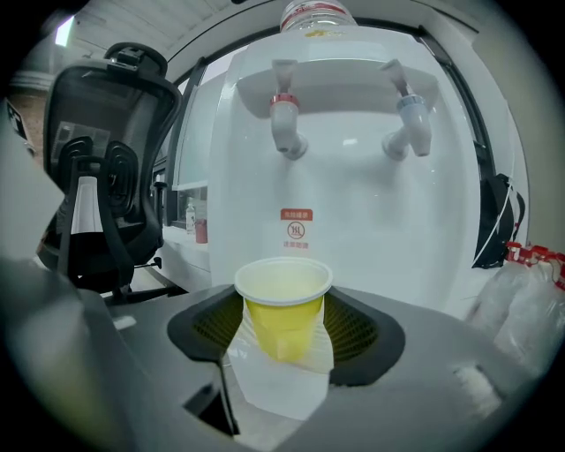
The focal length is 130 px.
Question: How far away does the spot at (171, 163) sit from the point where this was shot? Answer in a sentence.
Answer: The camera is separated from the spot at (171, 163) by 100.5 cm.

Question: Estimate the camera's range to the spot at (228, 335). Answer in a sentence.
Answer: The estimated depth of the spot at (228, 335) from the camera is 6.6 cm.

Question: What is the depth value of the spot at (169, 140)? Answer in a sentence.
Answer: In this image, the depth of the spot at (169, 140) is roughly 97.1 cm.

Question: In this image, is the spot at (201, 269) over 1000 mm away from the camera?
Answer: No.

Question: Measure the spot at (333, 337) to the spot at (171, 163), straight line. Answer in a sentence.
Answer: The segment joining the spot at (333, 337) and the spot at (171, 163) has a length of 158.2 cm.

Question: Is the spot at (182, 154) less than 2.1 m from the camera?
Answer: Yes.

